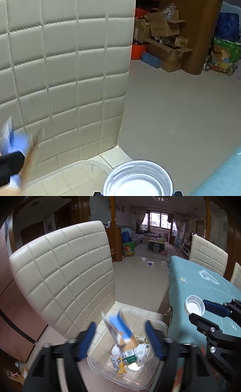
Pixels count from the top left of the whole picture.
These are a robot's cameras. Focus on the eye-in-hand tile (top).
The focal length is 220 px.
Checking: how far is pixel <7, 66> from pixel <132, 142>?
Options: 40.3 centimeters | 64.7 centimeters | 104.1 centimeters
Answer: 104.1 centimeters
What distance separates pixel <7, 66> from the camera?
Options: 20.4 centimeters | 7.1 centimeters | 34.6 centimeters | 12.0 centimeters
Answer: 34.6 centimeters
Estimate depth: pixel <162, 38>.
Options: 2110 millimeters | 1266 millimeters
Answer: 2110 millimeters
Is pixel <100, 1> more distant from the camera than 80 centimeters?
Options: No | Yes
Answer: No
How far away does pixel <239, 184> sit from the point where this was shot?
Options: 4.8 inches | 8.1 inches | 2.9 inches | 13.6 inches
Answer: 8.1 inches
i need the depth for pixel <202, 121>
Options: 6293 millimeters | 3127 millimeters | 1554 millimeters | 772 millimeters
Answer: 1554 millimeters
